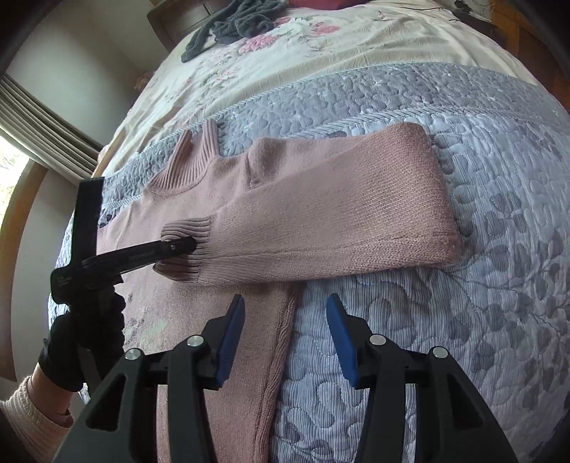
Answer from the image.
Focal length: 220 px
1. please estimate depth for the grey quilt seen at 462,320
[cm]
11.4 centimeters.
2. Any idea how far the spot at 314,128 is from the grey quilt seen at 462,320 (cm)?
26.6 centimeters.
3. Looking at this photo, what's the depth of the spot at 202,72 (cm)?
55.5 centimeters.
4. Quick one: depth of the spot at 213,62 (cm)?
56.0 centimeters.
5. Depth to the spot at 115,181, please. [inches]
19.0 inches.
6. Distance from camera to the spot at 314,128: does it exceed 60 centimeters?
Nope.
